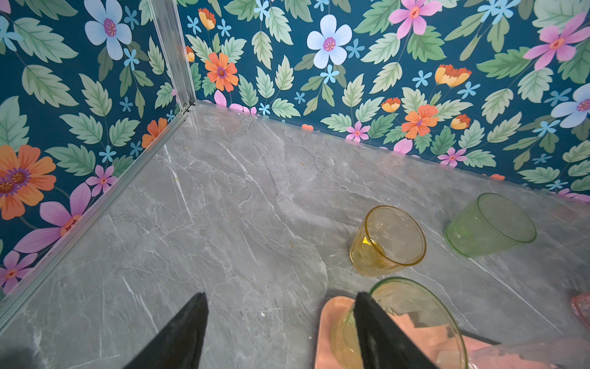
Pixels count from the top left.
| camera range to the point at column 332, row 305 | 30 centimetres |
| Euclidean distance the point at column 332, row 305 to the point at column 119, row 249 | 33 centimetres |
| dist the point at column 81, row 337 to the point at column 387, row 186 | 55 centimetres |
| the point at column 119, row 249 depth estimate | 32 centimetres |
| the point at column 387, row 186 depth | 46 centimetres |
| the point at column 509, row 188 vs the point at column 81, row 337 closest | The point at column 81, row 337 |
| the point at column 346, row 51 depth value | 43 centimetres |
| lens-to-point at column 454, row 41 distance | 38 centimetres |
